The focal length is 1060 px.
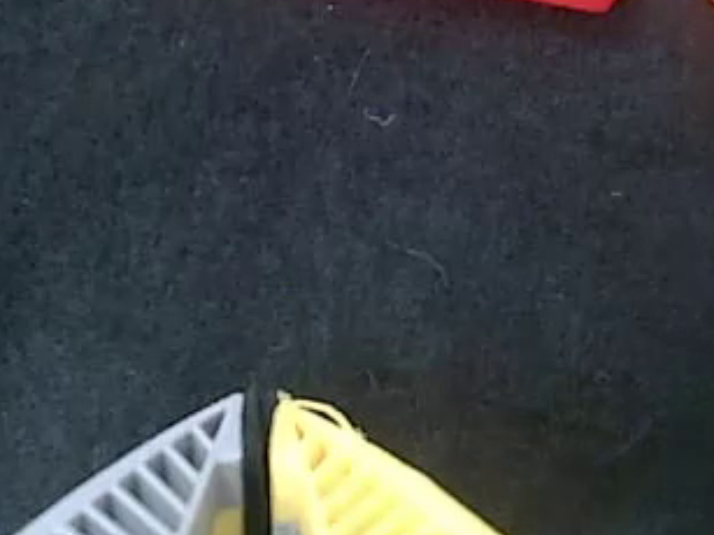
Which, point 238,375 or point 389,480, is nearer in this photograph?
point 389,480

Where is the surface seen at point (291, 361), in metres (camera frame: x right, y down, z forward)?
(-0.009, 0.013, 0.144)

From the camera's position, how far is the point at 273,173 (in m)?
0.147

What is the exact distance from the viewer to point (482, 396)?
0.473ft

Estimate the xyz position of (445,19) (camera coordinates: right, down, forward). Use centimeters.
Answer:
(1.2, -3.5, 14.9)

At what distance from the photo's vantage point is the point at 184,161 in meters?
0.147

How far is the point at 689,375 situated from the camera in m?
0.145

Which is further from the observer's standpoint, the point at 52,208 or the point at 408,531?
the point at 52,208

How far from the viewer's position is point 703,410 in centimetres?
14.4

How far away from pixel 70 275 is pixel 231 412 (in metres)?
0.033

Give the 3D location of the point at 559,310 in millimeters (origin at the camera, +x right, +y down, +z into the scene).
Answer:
(27, 6, 146)

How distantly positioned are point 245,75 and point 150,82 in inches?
0.53

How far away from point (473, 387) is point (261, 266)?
33 millimetres

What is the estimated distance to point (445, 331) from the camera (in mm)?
145

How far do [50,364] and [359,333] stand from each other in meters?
0.043

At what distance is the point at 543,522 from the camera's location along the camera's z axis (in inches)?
5.60

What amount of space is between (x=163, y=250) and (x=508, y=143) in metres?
0.050

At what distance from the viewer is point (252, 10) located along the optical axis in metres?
0.148

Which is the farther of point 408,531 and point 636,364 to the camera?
point 636,364

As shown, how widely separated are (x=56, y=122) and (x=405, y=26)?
0.051 metres

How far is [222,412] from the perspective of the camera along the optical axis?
0.128m
